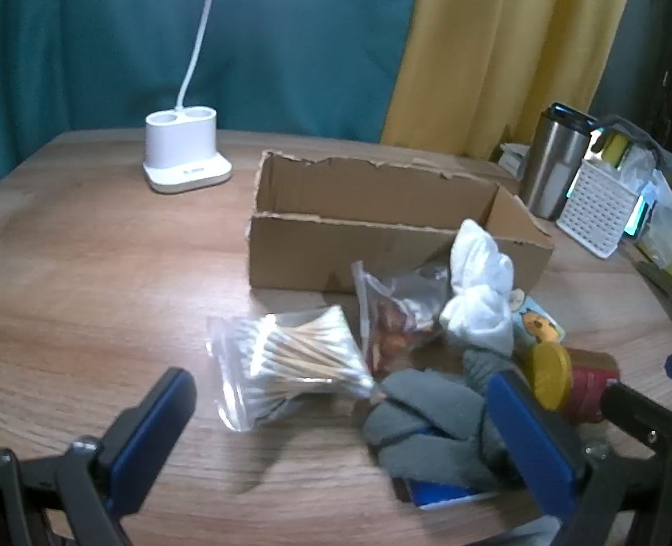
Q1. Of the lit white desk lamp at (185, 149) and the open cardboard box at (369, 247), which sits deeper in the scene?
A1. The lit white desk lamp

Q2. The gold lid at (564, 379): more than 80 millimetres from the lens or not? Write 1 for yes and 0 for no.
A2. 1

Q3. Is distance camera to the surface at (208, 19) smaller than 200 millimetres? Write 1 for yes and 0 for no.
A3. 0

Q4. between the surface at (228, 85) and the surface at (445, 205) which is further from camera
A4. The surface at (228, 85)

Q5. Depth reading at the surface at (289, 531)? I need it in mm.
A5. Approximately 138 millimetres

